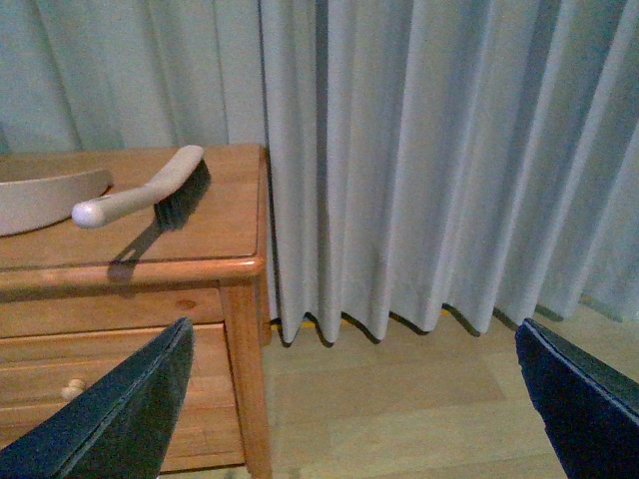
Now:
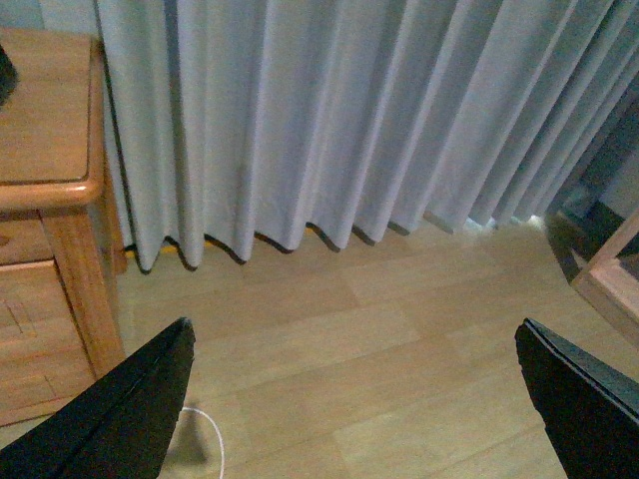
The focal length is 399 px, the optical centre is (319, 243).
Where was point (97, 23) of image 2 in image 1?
[266, 135]
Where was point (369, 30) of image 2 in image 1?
[503, 115]
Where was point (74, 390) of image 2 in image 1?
[223, 448]
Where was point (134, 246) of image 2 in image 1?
[278, 320]
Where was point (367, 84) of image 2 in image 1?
[504, 164]
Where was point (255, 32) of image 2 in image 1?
[392, 128]
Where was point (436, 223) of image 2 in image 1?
[598, 308]
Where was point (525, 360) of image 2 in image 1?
on the gripper
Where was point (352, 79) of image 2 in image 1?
[488, 161]
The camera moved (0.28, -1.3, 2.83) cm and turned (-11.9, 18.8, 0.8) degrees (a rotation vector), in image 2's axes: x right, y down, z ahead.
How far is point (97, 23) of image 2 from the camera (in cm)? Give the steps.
Same point in image 1: (266, 135)
Lens distortion: small
Corrected for the turn = (266, 135) rotated by (11.9, -18.8, -0.8) degrees = (106, 22)
Shift in x = 106 - 97 = 9 px, too small to triangulate
Depth ≈ 61.6 cm
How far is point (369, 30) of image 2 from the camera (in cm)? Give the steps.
Same point in image 1: (503, 115)
Lens distortion: small
Corrected for the turn = (503, 115) rotated by (11.9, -18.8, -0.8) degrees = (367, 31)
Shift in x = 367 - 369 = -2 px, too small to triangulate
Depth ≈ 79.0 cm
